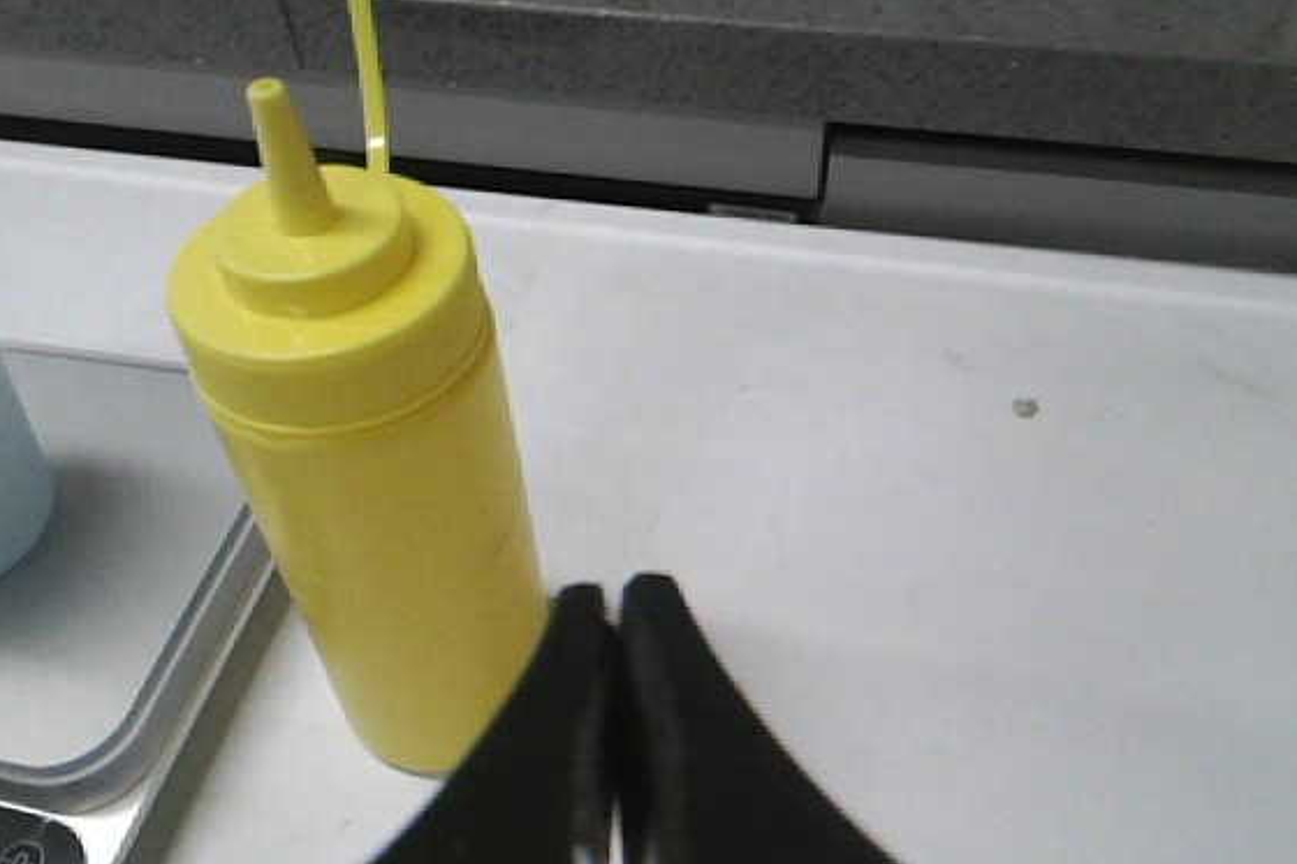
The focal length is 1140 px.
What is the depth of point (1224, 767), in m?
0.31
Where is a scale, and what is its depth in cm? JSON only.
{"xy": [45, 698], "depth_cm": 30.2}
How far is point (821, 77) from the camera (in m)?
0.43
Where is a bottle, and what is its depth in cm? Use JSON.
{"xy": [332, 316], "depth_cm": 21.1}
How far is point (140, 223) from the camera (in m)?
0.52
